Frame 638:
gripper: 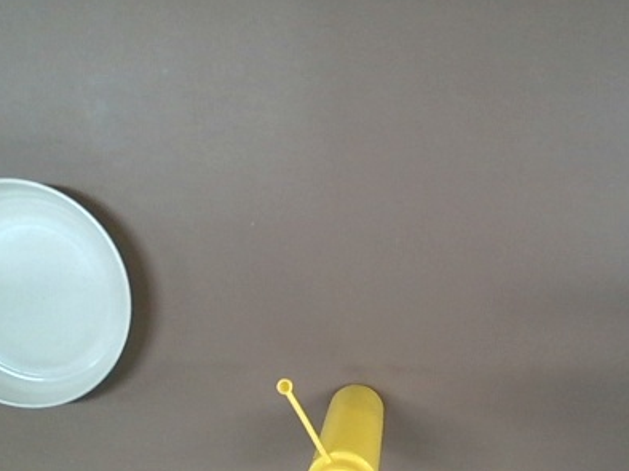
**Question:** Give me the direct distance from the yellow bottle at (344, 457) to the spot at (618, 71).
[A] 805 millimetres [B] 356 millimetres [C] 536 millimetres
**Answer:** B

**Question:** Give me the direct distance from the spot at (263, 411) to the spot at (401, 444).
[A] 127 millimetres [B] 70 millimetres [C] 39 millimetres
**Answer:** A

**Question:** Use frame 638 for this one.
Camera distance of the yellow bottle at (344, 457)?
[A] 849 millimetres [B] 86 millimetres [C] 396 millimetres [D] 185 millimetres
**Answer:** C

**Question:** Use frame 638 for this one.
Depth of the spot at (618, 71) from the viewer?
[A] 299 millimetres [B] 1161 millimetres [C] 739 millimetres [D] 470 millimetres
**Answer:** D

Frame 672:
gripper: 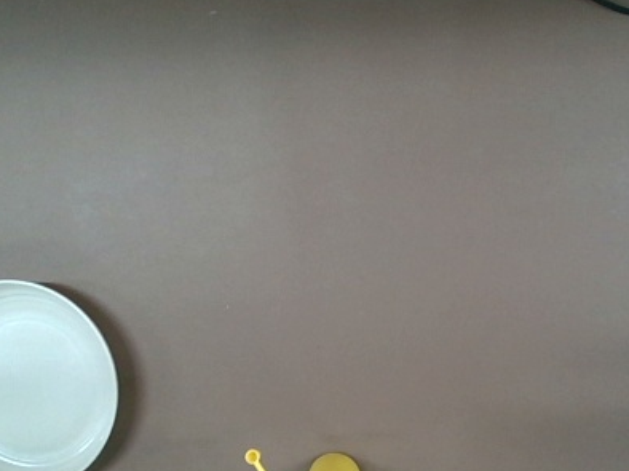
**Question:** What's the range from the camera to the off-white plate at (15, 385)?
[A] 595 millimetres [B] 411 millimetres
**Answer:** A

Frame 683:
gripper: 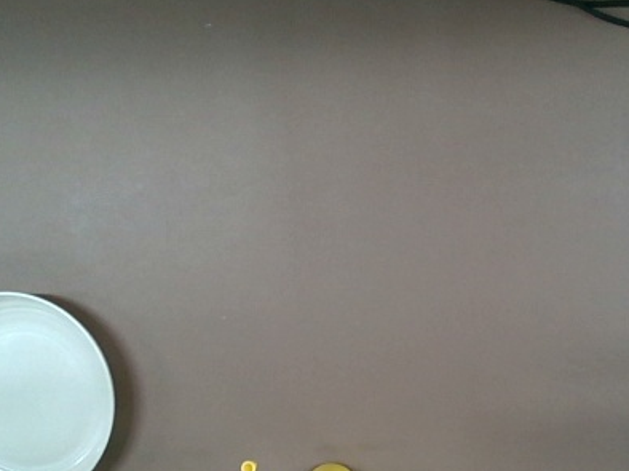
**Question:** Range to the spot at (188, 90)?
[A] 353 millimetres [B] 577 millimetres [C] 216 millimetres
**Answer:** B

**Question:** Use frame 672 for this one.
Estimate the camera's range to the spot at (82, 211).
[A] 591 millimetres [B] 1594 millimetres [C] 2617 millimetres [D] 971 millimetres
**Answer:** A

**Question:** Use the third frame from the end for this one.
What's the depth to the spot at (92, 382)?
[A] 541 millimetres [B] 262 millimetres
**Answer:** A

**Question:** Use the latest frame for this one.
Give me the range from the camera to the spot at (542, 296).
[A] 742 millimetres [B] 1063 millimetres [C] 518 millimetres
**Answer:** C

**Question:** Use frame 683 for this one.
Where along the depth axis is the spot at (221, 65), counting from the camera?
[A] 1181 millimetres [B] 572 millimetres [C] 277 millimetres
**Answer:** B

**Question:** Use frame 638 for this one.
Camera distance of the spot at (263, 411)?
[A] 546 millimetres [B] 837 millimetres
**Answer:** A

